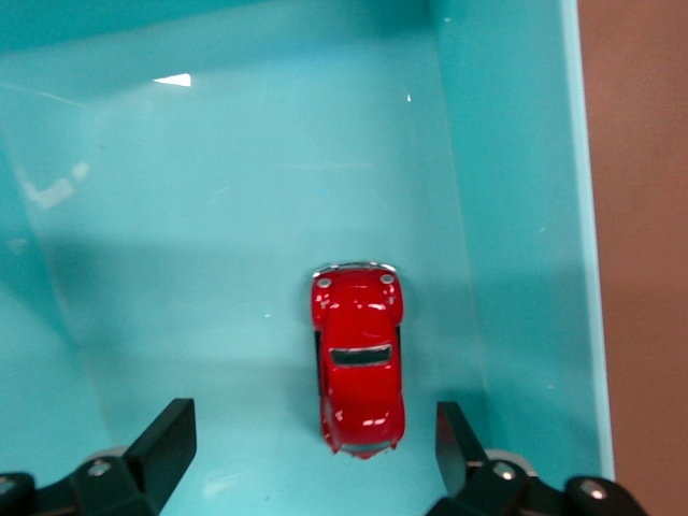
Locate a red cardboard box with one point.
I can't see the red cardboard box here.
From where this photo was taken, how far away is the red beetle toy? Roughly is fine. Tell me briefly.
Estimated at 186 millimetres.
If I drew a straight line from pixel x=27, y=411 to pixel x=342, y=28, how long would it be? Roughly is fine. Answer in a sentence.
They're about 231 millimetres apart.
